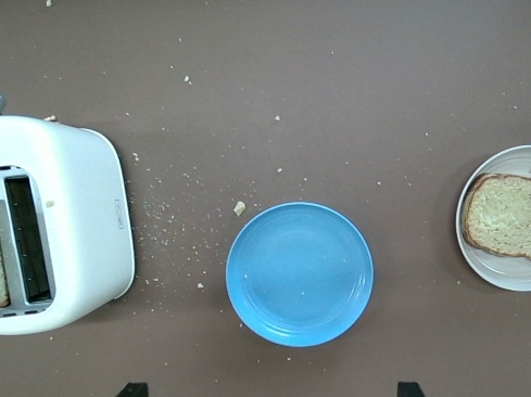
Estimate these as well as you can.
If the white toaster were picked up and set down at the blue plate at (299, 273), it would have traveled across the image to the right.
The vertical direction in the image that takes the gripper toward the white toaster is up.
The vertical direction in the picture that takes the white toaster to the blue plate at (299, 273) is down.
